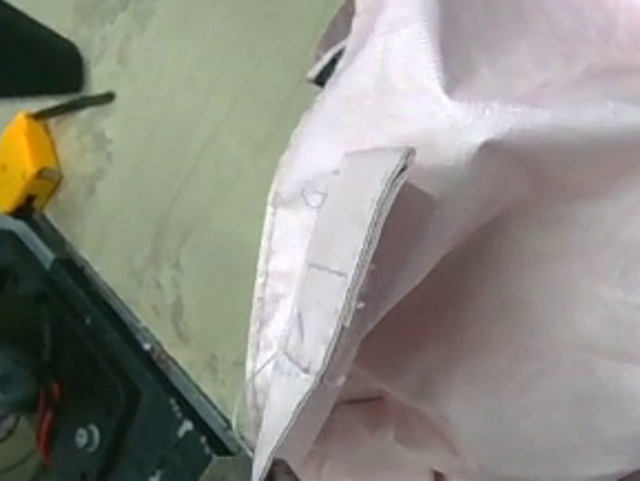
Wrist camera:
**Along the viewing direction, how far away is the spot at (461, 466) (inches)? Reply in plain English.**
The spot at (461, 466) appears at a camera distance of 6.4 in.

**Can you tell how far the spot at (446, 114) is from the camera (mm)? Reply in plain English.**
Measured from the camera, the spot at (446, 114) is 149 mm away.

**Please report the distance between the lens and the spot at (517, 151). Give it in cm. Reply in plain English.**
Measured from the camera, the spot at (517, 151) is 14.7 cm away.

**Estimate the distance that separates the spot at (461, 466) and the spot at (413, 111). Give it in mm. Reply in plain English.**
The distance separating the spot at (461, 466) and the spot at (413, 111) is roughly 60 mm.

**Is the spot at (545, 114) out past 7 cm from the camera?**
yes

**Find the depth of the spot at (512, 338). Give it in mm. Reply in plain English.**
From the viewpoint of this photo, the spot at (512, 338) is 157 mm away.

